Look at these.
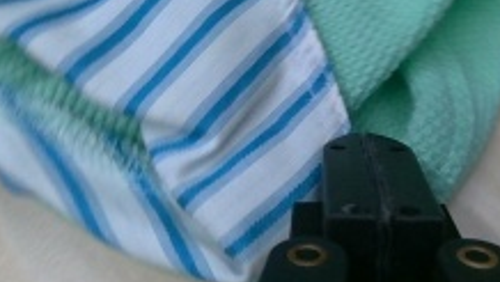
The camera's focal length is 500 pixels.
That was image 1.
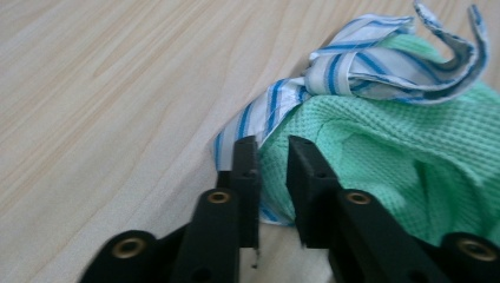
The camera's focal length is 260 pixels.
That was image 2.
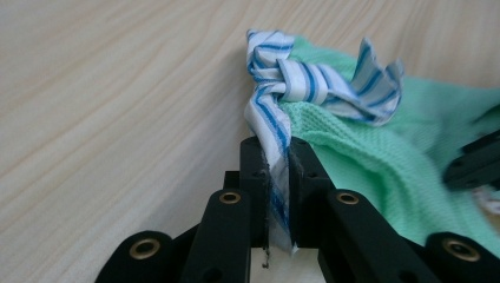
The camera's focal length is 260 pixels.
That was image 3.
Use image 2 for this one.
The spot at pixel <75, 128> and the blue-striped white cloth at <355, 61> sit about 14.6 centimeters from each other.
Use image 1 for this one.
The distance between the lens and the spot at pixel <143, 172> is 11.5 centimeters.
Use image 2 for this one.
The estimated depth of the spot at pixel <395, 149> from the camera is 11.9 centimeters.
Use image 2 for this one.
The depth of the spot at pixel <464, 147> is 10.1 centimeters.
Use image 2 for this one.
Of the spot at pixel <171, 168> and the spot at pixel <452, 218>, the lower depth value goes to the spot at pixel <452, 218>.
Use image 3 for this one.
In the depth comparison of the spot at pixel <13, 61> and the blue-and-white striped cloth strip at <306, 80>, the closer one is the blue-and-white striped cloth strip at <306, 80>.
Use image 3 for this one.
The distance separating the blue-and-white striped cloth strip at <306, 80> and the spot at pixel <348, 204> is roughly 8.0 centimeters.
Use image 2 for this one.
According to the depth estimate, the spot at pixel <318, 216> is 7.7 centimeters from the camera.
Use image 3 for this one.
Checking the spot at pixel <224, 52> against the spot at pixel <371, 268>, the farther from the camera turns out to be the spot at pixel <224, 52>.
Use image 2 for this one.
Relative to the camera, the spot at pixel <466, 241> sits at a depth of 5.9 centimeters.
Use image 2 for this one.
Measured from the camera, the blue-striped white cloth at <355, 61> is 11.8 centimeters away.
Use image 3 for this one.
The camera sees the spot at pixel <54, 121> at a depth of 14.6 centimeters.
